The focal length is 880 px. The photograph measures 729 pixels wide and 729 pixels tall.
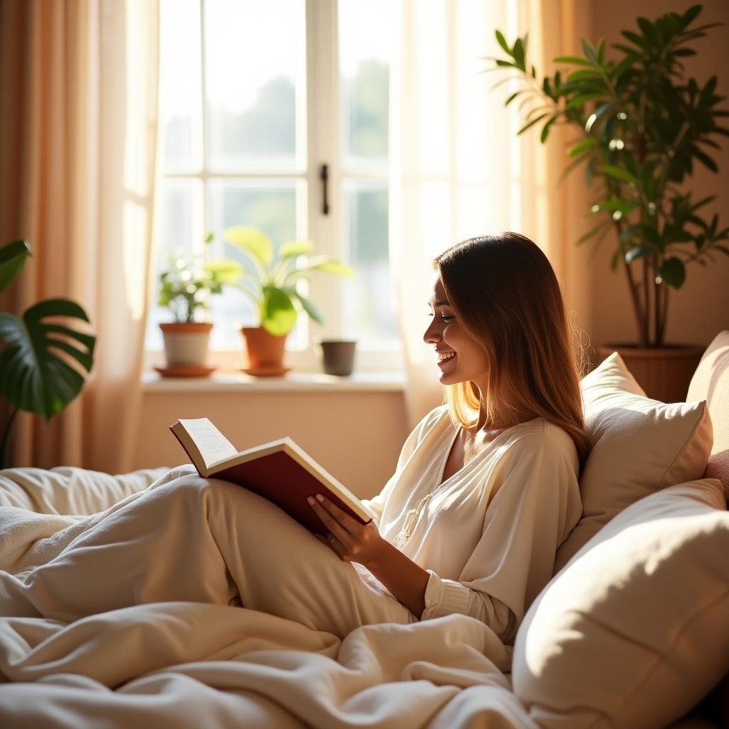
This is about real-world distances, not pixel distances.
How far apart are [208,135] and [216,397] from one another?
3.24 ft

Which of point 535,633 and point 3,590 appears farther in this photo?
point 3,590

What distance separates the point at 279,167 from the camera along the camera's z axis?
3348mm

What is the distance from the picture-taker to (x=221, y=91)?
10.8 feet

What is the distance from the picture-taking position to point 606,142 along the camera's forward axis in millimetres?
2631

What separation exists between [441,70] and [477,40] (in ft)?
0.52

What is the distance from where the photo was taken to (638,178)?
2.56 meters

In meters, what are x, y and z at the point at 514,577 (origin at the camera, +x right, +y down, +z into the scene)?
(0.24, 0.34, 1.40)

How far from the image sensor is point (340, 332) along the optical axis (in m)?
3.40

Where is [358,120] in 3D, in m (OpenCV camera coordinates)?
(-0.02, -0.92, 3.33)

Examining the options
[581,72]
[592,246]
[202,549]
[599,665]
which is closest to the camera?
[599,665]

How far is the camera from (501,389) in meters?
1.61

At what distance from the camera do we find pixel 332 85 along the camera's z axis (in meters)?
3.27

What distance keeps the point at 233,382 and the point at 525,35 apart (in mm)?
1486

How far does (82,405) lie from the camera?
3049 millimetres

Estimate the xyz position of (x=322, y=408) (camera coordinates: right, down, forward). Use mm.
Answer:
(-148, 158, 3139)

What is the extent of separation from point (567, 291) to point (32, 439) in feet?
6.22

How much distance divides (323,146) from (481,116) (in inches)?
25.0

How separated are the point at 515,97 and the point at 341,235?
2.99 feet

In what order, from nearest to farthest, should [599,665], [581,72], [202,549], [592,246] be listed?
[599,665]
[202,549]
[581,72]
[592,246]

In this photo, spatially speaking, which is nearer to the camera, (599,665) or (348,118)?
(599,665)

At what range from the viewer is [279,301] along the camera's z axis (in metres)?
3.06

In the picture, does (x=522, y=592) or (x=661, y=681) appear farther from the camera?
(x=522, y=592)
